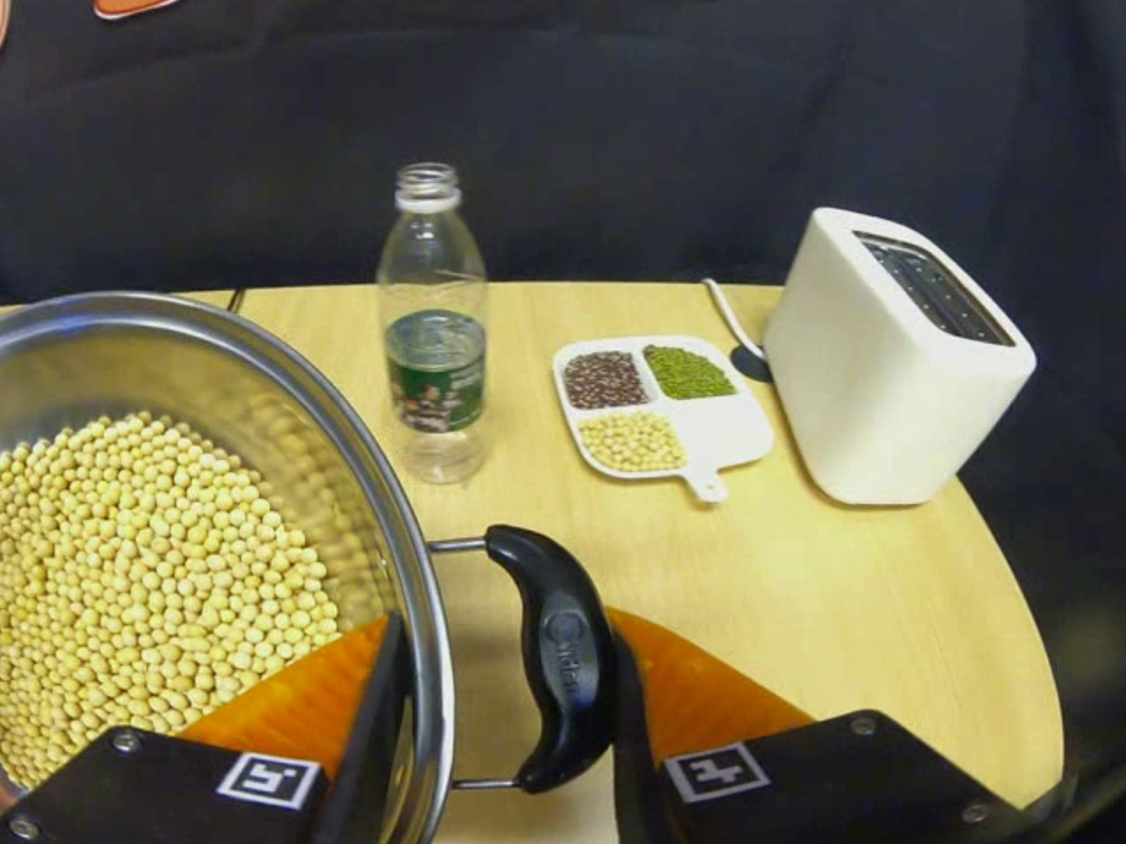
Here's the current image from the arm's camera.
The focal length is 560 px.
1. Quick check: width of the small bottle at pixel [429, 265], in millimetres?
53 millimetres.
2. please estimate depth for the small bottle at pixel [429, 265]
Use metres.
0.267 metres.
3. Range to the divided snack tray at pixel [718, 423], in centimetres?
38.8 centimetres.
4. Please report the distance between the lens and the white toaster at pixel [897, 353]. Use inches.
10.3 inches.
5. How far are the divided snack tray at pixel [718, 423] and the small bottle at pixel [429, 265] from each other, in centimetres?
25.4 centimetres.
